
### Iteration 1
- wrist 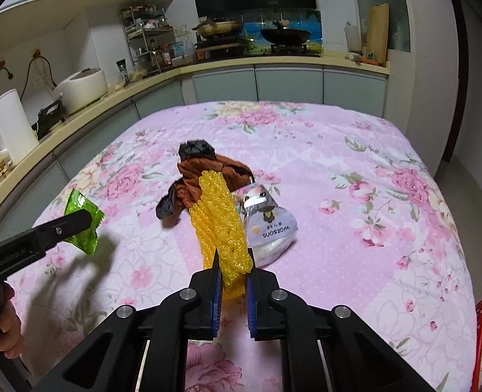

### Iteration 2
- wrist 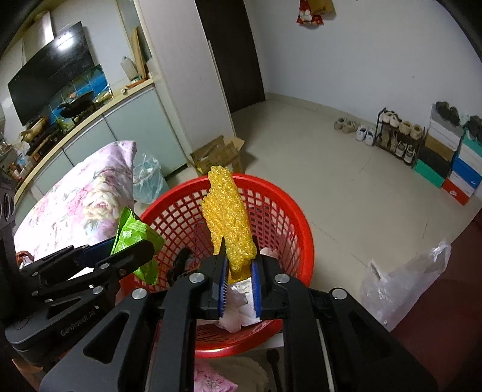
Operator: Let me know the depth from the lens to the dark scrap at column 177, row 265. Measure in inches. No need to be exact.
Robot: 10 inches
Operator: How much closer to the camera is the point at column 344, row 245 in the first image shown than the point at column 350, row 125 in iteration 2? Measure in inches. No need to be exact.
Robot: 45 inches
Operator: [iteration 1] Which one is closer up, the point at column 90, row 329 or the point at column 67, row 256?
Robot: The point at column 90, row 329
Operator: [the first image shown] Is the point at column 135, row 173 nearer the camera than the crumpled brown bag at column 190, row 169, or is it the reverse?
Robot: The crumpled brown bag at column 190, row 169
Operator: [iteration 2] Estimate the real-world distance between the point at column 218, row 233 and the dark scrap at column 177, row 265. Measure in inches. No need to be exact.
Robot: 6 inches
